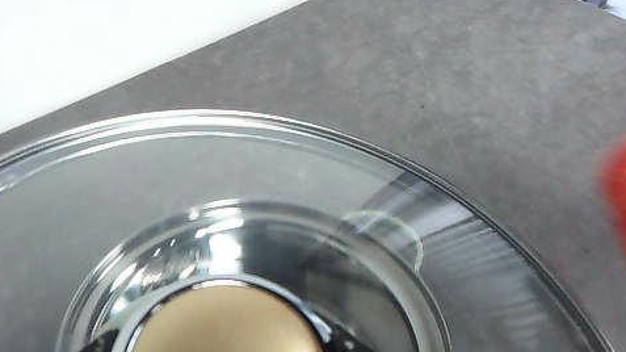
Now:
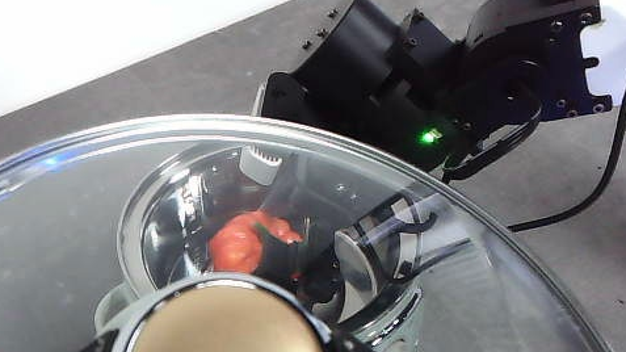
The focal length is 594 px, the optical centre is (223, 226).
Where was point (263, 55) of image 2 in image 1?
[225, 88]
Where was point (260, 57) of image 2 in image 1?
[222, 90]
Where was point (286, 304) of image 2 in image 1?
moved
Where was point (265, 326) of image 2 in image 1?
moved
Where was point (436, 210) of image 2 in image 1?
moved
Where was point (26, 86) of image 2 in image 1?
out of view
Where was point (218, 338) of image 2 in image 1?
moved
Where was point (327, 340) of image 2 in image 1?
on the gripper
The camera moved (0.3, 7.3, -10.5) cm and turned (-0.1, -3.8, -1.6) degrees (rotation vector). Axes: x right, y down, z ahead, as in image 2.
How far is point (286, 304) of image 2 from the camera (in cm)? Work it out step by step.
Same point in image 1: it moved, so can't triangulate
Depth ≈ 11.4 cm
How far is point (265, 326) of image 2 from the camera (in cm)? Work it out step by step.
Same point in image 1: it moved, so can't triangulate
Depth ≈ 11.0 cm
